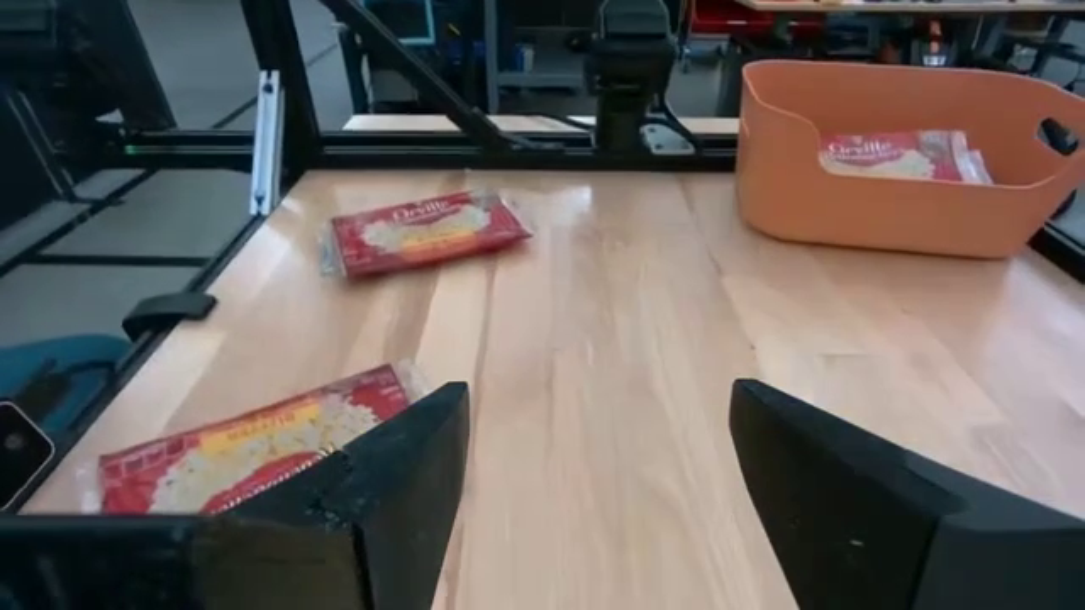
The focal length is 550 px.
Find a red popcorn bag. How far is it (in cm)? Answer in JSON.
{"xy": [404, 236], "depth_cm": 46.4}
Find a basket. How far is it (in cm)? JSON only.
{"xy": [807, 99], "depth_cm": 54.7}
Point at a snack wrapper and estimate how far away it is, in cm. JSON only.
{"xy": [921, 155], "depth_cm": 48.2}
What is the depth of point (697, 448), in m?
0.31
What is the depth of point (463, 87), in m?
2.51
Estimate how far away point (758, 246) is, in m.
0.49
